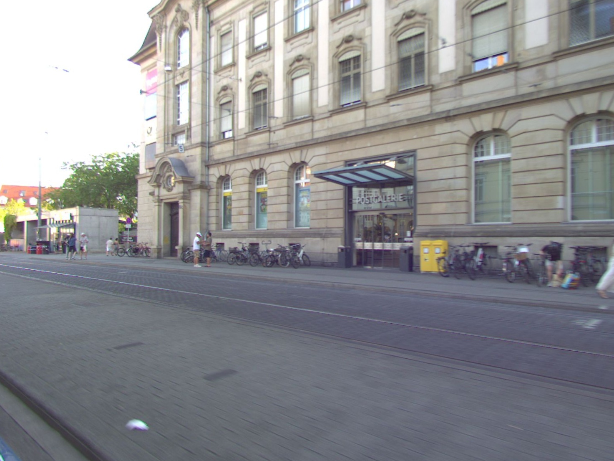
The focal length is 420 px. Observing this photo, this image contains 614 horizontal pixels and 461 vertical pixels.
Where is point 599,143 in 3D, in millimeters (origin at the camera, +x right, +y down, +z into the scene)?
(9803, -2840, 13702)

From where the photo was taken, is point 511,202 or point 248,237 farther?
point 248,237

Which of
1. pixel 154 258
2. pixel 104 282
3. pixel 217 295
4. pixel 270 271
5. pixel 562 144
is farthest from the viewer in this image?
pixel 154 258

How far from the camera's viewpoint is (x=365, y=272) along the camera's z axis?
18.1m

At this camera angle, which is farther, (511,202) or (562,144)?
(511,202)

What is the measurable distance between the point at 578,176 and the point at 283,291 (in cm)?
1109

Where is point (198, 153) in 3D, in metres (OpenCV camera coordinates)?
(-7.27, -5.02, 28.21)

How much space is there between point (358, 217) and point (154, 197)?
1815cm

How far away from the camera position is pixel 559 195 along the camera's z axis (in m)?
14.1

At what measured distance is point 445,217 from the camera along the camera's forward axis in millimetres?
16788

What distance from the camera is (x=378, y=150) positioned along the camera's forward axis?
19060 mm

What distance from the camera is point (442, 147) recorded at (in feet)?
55.7

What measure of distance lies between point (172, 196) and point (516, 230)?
2232 centimetres

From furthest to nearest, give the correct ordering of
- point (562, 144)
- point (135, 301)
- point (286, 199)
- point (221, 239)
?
point (221, 239) → point (286, 199) → point (562, 144) → point (135, 301)

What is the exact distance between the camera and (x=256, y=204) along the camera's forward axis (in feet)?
84.2

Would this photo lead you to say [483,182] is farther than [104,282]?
Yes

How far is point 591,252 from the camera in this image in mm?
13542

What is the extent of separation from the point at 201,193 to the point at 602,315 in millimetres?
24053

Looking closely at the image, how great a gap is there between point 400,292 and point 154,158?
2634 cm

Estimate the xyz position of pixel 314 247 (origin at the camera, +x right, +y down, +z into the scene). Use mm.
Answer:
(388, 859, 21286)

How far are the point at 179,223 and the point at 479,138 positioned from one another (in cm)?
2158

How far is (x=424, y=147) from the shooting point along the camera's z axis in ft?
57.6

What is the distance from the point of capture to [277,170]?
2371cm
